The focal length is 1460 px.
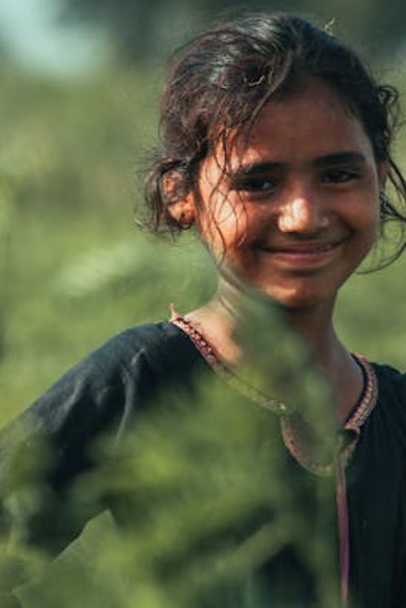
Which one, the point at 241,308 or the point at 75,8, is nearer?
the point at 241,308

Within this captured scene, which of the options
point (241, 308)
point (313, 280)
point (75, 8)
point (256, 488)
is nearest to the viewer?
point (256, 488)

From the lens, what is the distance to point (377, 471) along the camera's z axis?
1.60 metres

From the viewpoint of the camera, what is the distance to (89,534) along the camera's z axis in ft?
2.29

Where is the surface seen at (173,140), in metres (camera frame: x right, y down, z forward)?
(-0.04, -0.19, 1.71)

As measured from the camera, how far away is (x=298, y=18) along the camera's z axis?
173 centimetres

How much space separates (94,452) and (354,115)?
501mm

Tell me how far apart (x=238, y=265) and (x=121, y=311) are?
0.85 m

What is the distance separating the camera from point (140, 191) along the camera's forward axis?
1955 mm

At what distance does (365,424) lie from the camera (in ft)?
5.36

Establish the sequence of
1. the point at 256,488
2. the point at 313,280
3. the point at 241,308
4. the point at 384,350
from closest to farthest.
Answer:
the point at 256,488
the point at 241,308
the point at 313,280
the point at 384,350

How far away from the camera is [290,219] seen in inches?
57.9

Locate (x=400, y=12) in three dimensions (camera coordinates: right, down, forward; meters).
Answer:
(8.56, -12.60, 62.22)

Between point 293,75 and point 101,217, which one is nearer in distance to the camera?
point 293,75

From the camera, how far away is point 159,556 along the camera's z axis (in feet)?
1.92

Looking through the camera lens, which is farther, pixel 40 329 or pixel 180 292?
pixel 40 329

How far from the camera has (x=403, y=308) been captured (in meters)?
5.06

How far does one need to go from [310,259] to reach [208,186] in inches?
5.9

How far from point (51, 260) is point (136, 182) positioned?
15.4 feet

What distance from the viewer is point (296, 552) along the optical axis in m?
1.40

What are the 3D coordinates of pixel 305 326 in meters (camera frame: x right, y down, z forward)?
(0.11, 0.02, 1.62)

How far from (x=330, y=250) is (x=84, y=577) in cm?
99

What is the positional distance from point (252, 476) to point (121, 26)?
57.3 meters
